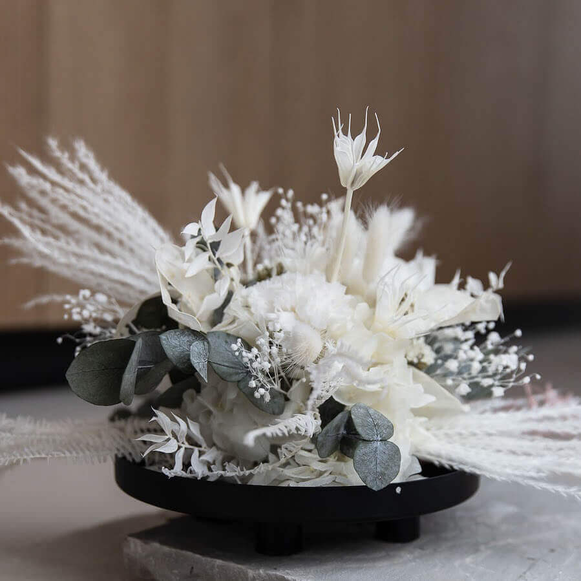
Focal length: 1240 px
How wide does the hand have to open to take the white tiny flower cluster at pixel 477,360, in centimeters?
It measures about 4.5 centimeters.
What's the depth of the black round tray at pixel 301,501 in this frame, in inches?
About 25.6 inches.
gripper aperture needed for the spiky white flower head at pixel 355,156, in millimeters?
Looks like 36 millimeters.
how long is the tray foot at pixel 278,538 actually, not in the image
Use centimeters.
close to 2.7 centimeters
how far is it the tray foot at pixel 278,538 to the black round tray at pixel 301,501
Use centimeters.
Looks like 5.7 centimeters.
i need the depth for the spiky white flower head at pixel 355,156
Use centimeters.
65.4 centimeters, roughly.
